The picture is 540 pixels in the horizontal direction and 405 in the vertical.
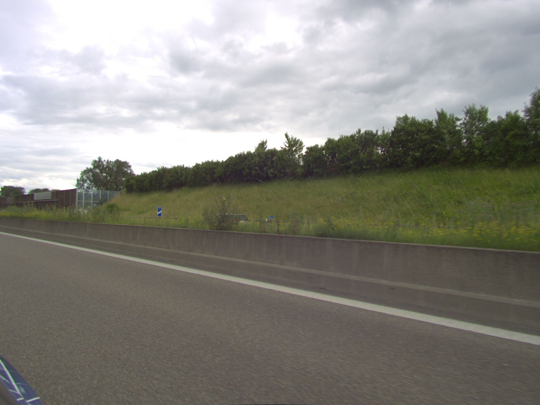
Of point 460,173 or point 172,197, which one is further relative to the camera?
point 172,197

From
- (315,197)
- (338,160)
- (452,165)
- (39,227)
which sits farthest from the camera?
(338,160)

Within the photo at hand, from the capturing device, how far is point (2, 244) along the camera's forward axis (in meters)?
14.4

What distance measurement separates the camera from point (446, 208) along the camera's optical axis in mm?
29907

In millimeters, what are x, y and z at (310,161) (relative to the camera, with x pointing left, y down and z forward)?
(-5825, -5703, 48573)

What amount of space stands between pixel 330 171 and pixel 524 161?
877 inches

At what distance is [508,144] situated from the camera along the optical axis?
33448 millimetres

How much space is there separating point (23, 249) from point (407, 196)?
32.0 meters

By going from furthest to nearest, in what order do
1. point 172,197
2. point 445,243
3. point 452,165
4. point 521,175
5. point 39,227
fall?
point 172,197 → point 452,165 → point 521,175 → point 39,227 → point 445,243

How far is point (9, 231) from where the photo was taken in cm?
2206

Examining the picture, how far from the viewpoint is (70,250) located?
12.1 m

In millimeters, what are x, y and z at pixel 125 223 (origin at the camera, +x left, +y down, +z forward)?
(5283, 758, 12367)

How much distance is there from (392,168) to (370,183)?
3.81 meters

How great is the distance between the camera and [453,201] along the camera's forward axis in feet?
100

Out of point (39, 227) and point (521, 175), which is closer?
point (39, 227)

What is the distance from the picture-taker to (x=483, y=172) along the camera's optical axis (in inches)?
1326

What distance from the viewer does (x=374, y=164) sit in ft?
142

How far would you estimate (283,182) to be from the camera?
52040mm

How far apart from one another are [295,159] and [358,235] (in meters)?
46.5

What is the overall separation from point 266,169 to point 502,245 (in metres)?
50.8

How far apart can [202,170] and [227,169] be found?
24.4 ft

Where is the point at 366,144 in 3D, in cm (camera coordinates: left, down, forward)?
(-1279, -755, 4467)
